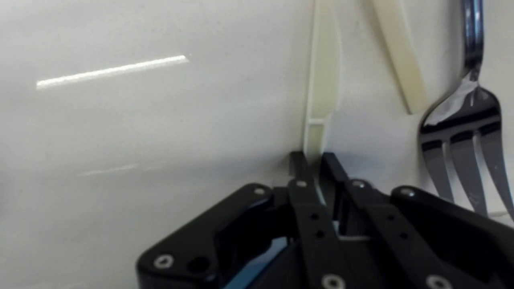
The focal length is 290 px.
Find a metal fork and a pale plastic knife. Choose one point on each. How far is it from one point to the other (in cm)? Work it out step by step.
Metal fork: pixel (462, 121), depth ≈ 16.2 cm
Pale plastic knife: pixel (323, 80), depth ≈ 15.4 cm
Difference across the image ≈ 8.1 cm
Depth difference = 16.2 − 15.4 = 0.8 cm
Distance = √(difference across the image² + depth difference²) = √(8.1² + 0.8²) = 8.1 cm
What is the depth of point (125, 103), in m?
0.16
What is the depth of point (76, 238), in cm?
19.8
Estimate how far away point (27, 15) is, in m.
0.14
